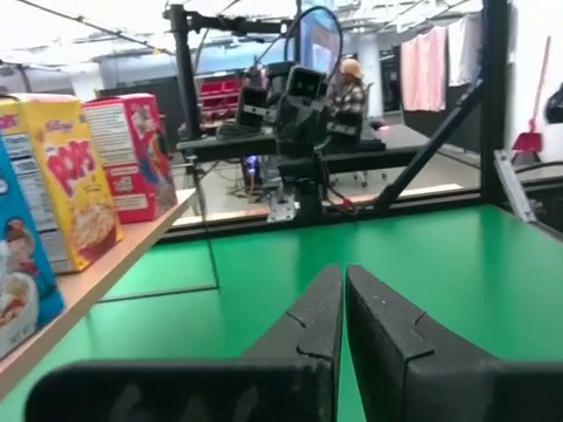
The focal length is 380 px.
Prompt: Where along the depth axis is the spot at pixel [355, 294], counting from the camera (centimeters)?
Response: 8.6 cm

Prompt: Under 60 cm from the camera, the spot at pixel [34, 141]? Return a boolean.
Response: True

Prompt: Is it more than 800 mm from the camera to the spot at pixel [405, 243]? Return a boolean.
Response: False

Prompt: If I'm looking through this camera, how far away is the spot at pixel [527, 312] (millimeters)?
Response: 386 mm

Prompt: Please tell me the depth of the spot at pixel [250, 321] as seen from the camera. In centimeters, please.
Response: 45.8 cm

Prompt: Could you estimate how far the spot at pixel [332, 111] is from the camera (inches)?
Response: 23.2 in

